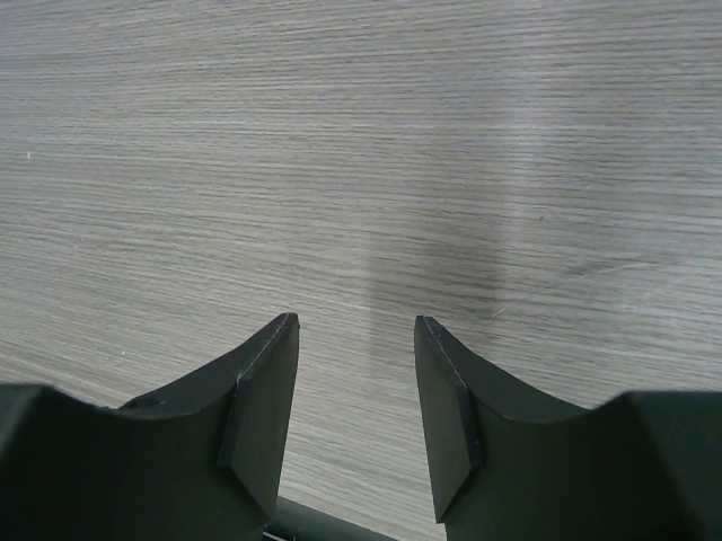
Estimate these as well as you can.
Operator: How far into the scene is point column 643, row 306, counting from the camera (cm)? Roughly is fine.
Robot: I'd estimate 17cm.
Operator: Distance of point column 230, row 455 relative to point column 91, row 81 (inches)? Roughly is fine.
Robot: Roughly 11in.
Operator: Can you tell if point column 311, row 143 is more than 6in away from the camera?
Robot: Yes.
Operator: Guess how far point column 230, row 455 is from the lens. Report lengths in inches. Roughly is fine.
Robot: Close to 3in.
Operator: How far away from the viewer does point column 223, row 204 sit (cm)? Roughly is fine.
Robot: I'd estimate 23cm.
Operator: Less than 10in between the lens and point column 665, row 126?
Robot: Yes.
